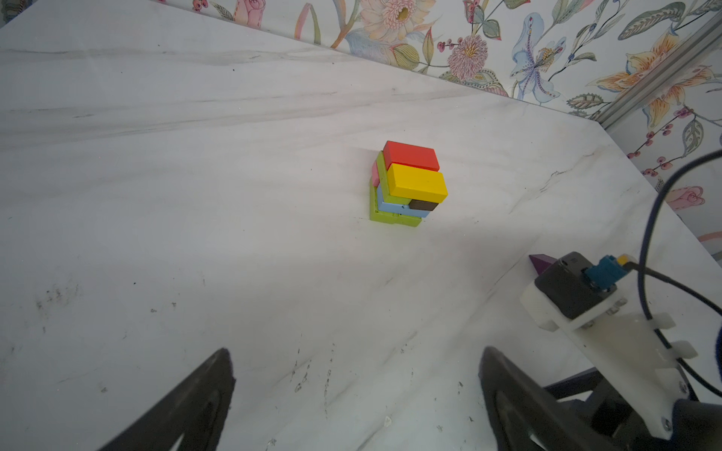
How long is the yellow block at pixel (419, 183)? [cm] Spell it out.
six centimetres

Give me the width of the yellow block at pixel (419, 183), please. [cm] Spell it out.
three centimetres

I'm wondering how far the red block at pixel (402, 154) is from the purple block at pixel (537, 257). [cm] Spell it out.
twenty-three centimetres

